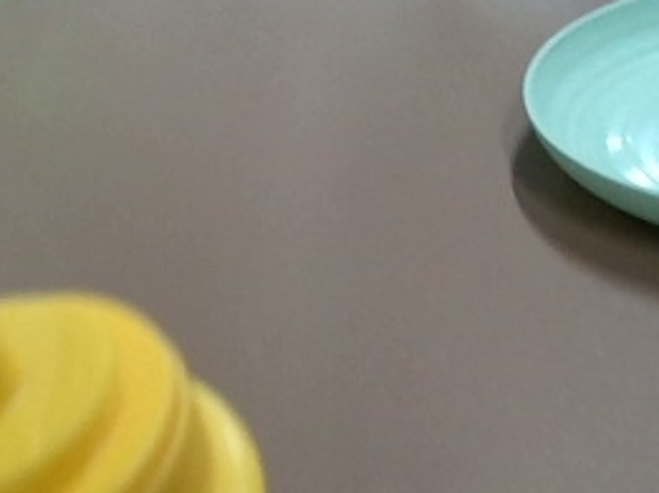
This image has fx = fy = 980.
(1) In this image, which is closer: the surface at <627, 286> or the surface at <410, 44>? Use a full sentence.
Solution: When the surface at <627, 286> and the surface at <410, 44> are compared by distance to the camera, the closer is the surface at <627, 286>.
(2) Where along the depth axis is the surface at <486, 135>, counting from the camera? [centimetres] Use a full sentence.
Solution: Relative to the camera, the surface at <486, 135> sits at a depth of 42.5 cm.
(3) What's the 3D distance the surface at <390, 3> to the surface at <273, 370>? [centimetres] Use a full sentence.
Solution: As the crow flies, the surface at <390, 3> to the surface at <273, 370> is 30.9 cm.
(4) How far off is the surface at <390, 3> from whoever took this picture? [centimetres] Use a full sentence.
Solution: In camera coordinates, the surface at <390, 3> has a depth of 56.7 cm.
